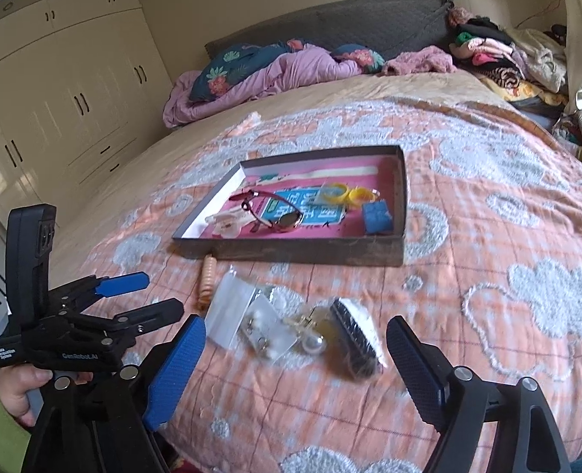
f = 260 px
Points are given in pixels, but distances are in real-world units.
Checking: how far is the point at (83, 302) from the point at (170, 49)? approx. 314.4 centimeters
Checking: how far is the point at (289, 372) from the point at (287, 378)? approx. 0.6 centimeters
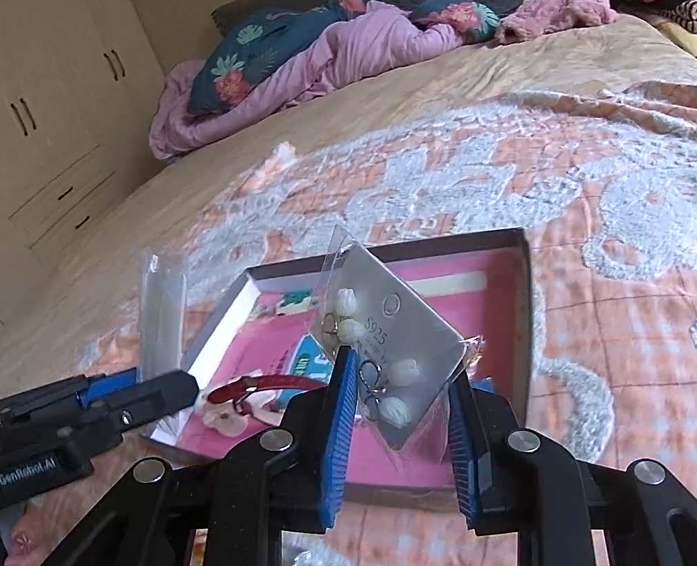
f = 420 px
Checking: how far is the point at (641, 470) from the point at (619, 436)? approx. 17.5 centimeters
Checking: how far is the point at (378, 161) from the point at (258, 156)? approx. 52.9 centimeters
